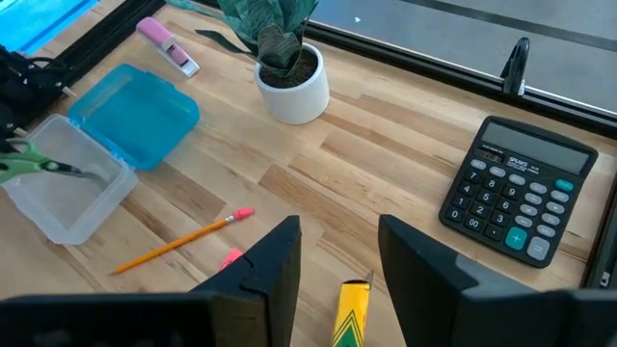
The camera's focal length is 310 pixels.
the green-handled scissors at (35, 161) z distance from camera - 43 cm
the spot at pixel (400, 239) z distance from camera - 8 cm
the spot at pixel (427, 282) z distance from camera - 7 cm
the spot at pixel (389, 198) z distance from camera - 39 cm
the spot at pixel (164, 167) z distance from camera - 47 cm
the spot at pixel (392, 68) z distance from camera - 49 cm
